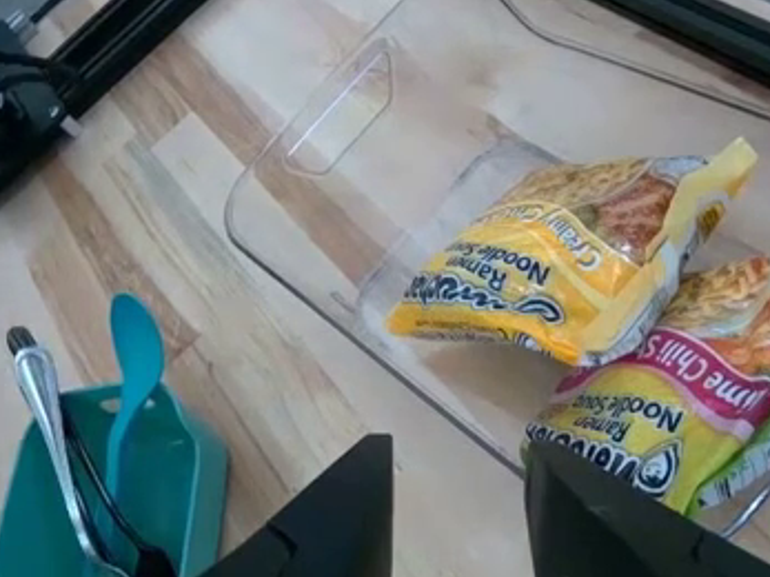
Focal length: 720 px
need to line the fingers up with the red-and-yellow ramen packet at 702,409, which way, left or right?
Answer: right
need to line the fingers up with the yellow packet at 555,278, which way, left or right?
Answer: right
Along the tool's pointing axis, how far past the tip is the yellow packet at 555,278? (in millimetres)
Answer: 175 millimetres
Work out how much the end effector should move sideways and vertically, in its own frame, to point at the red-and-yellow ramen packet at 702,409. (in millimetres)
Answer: right: 85 millimetres, then down: 42 millimetres
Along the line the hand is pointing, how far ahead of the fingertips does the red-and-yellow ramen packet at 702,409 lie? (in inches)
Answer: 4.2 inches
